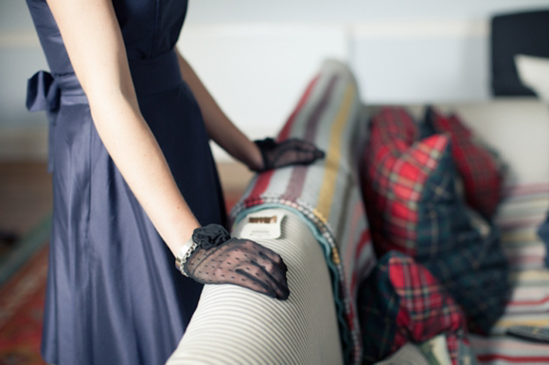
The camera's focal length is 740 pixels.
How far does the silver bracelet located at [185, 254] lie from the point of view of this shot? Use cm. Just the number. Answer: 117.1
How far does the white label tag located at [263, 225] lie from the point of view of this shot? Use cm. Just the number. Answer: 128.1
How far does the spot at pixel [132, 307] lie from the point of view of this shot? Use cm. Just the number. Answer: 131.5
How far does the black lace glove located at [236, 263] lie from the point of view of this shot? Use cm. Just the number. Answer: 112.3
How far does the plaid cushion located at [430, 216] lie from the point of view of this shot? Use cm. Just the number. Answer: 164.6
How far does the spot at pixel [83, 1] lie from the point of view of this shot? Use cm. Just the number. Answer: 116.2
